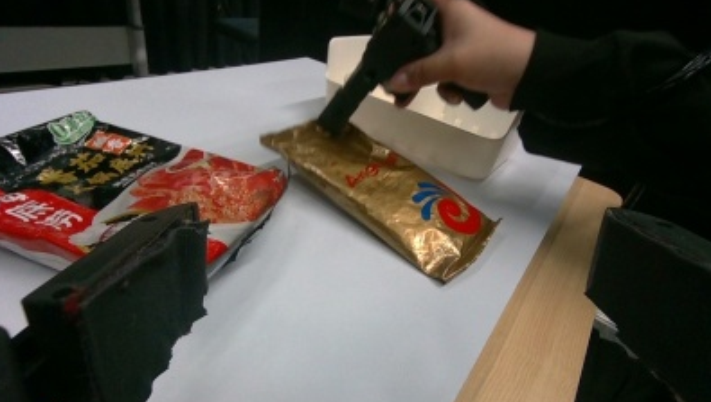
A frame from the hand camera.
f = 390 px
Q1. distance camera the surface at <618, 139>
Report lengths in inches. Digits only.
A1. 11.4

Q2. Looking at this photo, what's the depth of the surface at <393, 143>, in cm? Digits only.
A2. 44.1

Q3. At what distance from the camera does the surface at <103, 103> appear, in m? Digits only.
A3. 0.420

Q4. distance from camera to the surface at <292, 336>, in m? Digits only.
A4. 0.213

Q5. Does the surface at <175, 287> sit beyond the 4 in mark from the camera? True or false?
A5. false

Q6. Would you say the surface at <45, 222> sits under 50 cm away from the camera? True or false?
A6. true

